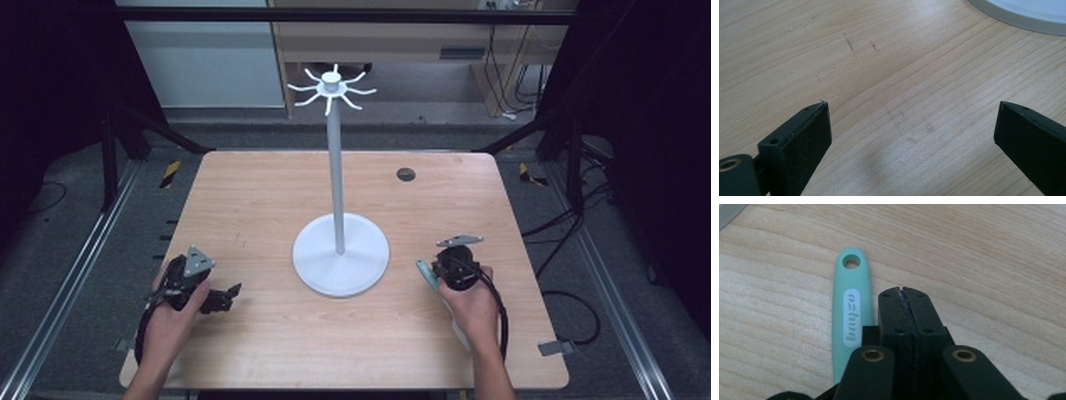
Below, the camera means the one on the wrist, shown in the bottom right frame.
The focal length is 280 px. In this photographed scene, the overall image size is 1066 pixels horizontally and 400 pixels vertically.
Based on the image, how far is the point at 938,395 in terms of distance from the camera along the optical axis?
0.08 meters

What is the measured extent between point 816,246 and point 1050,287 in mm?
111

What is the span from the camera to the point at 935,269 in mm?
130

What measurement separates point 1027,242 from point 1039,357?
56 mm

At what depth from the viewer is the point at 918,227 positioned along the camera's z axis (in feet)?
0.45

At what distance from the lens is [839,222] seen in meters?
0.14

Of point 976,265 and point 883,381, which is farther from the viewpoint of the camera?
point 976,265

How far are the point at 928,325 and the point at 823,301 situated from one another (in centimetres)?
5.9

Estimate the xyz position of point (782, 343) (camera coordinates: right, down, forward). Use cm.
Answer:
(-4.6, 1.7, 11.4)

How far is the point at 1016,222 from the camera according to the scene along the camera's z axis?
0.14 m

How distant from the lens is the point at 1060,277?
133 millimetres

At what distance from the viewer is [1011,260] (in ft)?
0.44

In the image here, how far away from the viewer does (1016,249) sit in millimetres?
137

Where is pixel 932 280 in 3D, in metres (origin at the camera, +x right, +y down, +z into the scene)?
(0.019, -0.010, 0.128)

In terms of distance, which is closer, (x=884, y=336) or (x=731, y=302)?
(x=884, y=336)

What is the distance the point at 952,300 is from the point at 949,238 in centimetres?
3.2

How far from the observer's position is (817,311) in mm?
120

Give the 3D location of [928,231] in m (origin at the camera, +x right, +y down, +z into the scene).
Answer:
(0.018, -0.035, 0.137)

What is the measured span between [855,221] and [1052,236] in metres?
0.10

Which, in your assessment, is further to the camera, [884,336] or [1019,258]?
[1019,258]

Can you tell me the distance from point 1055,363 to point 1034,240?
60 mm
